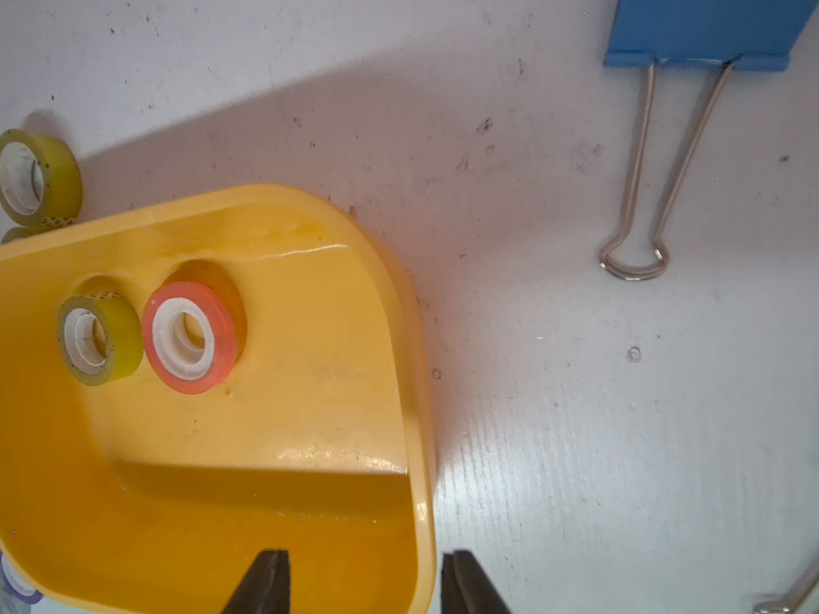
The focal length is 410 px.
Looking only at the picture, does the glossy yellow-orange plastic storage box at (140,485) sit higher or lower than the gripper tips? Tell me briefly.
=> The glossy yellow-orange plastic storage box at (140,485) is higher in the picture.
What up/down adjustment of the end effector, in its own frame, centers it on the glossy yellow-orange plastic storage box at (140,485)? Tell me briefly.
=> It's 11.1 cm down.
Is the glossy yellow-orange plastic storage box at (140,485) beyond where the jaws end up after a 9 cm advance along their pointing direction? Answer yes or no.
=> yes
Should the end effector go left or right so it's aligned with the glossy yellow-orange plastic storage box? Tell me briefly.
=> It's left for the glossy yellow-orange plastic storage box.
